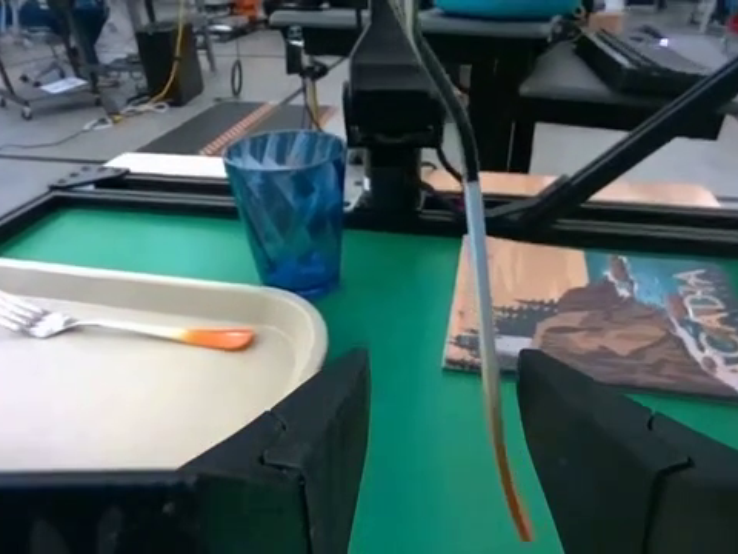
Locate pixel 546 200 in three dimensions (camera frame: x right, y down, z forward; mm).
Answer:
(164, -70, 449)

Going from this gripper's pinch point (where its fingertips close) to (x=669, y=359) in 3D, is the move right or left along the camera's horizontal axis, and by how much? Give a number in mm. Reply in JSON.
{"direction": "right", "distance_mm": 183}

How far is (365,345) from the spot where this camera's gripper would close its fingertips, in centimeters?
24.7

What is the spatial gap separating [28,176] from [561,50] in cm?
316.3

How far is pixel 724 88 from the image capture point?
1.215 ft

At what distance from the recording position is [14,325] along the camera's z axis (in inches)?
15.08

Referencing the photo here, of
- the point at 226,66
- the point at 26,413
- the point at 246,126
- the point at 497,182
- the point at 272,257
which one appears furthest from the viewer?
the point at 226,66

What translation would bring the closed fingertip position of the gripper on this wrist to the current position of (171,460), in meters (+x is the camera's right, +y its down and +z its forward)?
(-0.125, 0.081, 0.169)

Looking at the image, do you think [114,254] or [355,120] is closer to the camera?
[355,120]

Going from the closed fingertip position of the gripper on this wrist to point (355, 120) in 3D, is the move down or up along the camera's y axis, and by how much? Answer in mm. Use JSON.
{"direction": "up", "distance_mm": 151}

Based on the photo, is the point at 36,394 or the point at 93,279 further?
the point at 93,279

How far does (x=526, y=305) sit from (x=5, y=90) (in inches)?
201.20

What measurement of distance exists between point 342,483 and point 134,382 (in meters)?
0.295

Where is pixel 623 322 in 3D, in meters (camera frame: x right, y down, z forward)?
(0.185, 0.033, 0.349)

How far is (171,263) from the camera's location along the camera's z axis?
0.456 meters

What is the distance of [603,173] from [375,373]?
0.270 m

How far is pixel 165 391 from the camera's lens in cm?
32.2

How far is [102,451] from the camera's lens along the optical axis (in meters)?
0.285

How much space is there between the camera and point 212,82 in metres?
4.764

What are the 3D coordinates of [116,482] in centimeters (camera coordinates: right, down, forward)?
(-1.7, 1.4, 3.5)

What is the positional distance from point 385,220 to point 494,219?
10.5 centimetres

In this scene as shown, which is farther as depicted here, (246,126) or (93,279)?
(246,126)

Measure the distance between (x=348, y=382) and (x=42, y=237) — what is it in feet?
1.728

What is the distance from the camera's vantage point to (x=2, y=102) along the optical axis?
4.348 meters

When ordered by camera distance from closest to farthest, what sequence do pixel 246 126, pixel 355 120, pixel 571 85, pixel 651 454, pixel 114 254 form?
pixel 651 454 → pixel 355 120 → pixel 114 254 → pixel 571 85 → pixel 246 126

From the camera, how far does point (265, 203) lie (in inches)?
14.07

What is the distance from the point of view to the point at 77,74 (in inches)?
173.68
